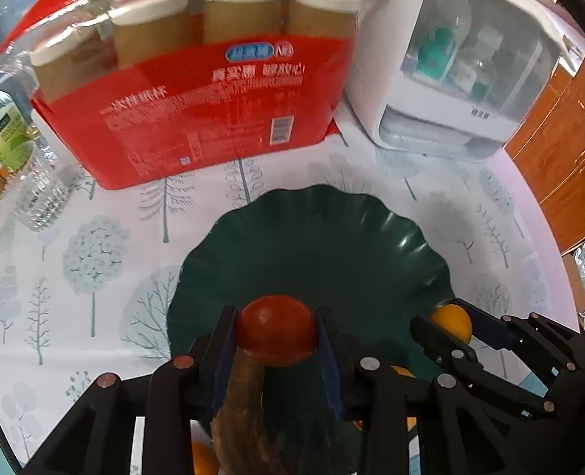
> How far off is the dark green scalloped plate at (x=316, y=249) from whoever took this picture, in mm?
approximately 226 mm
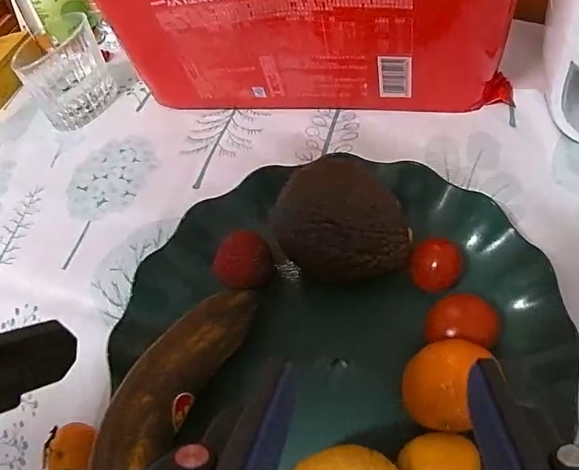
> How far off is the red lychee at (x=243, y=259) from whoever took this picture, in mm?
approximately 239 mm
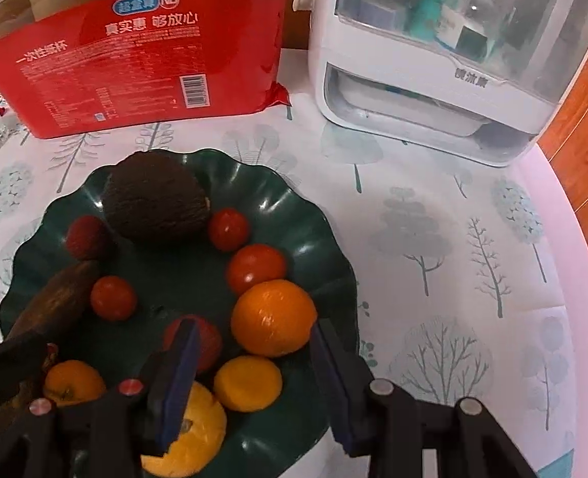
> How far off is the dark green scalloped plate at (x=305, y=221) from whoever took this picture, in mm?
approximately 209 mm
